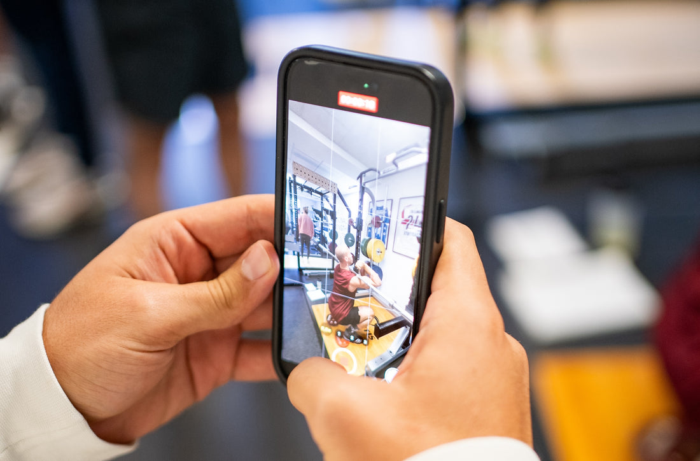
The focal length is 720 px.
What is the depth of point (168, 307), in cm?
36.5
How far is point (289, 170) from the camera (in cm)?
36.1
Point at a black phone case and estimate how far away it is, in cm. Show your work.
Location: (432, 179)
Edges: (284, 381), (396, 58)
Apparent size = sqrt((396 - 284)^2 + (381 - 58)^2) = 342 px
True size ≈ 15.3 cm
Depth = focal length * true size / apparent size = 720 * 15.3 / 342 = 32.2 cm
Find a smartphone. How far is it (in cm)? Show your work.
Location: (356, 205)
Edges: (345, 368), (368, 56)
Apparent size = sqrt((368 - 345)^2 + (368 - 56)^2) = 313 px
True size ≈ 14.6 cm
Depth = focal length * true size / apparent size = 720 * 14.6 / 313 = 33.6 cm
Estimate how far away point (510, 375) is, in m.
0.32
